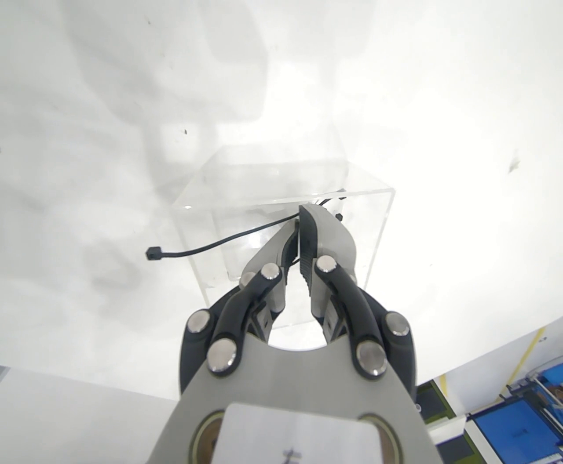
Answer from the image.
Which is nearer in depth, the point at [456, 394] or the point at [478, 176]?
The point at [478, 176]
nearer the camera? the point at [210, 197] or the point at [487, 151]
The point at [210, 197]
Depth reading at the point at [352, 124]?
0.110 meters
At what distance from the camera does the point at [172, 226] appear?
0.120 meters
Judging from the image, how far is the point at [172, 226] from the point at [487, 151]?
0.220 meters
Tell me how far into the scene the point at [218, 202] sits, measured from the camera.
0.118 meters
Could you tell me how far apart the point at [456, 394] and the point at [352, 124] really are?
5.132 meters
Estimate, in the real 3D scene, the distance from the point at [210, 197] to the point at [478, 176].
0.195 meters
